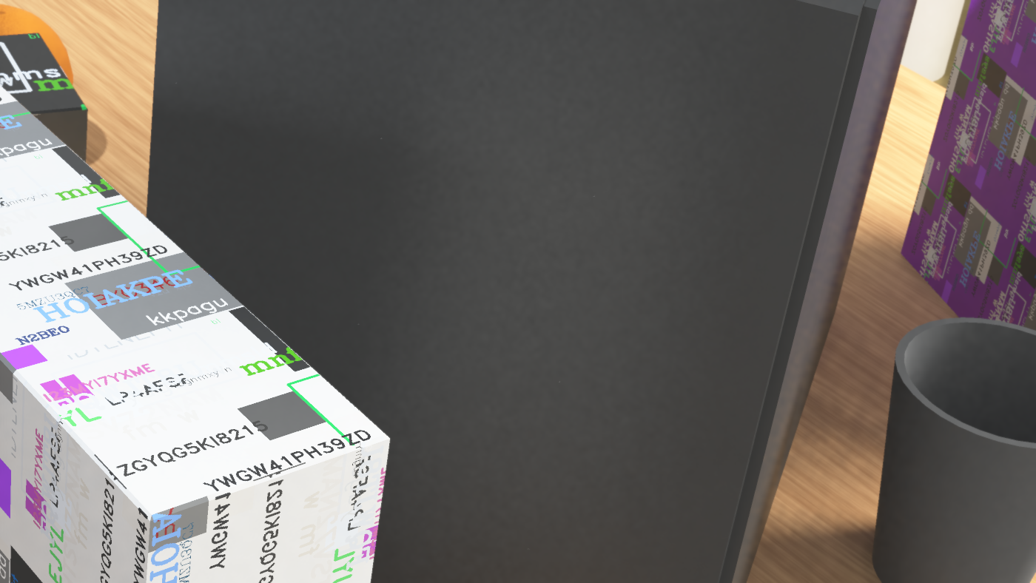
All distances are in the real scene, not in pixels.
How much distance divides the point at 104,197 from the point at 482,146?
0.10 m

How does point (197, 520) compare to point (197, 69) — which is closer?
point (197, 520)

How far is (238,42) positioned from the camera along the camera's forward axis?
540 mm

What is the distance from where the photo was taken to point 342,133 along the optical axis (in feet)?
1.78

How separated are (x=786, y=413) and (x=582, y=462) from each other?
9.7cm

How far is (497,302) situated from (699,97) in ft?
0.28

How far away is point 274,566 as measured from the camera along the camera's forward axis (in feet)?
1.48

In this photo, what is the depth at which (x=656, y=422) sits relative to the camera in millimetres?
559

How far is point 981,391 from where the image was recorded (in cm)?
72.7

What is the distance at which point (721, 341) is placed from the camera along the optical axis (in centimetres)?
54.1

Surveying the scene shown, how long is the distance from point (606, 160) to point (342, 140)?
71 millimetres

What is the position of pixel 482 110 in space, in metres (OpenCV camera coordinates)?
(-0.009, -0.046, 0.529)

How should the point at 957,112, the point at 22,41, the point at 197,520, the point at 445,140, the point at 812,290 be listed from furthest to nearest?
1. the point at 957,112
2. the point at 22,41
3. the point at 812,290
4. the point at 445,140
5. the point at 197,520

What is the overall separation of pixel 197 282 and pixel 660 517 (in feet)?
0.50

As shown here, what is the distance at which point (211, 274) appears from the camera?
1.896 feet

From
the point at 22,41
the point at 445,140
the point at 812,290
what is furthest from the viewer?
the point at 22,41

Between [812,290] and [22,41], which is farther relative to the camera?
[22,41]

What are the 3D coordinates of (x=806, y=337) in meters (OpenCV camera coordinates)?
(0.086, 0.014, 0.626)

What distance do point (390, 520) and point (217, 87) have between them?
0.448 ft

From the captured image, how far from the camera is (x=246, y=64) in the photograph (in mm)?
543

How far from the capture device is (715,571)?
1.892 ft

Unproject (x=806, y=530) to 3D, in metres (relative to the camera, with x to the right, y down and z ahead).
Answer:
(0.102, 0.084, 0.739)

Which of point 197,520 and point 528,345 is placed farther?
point 528,345
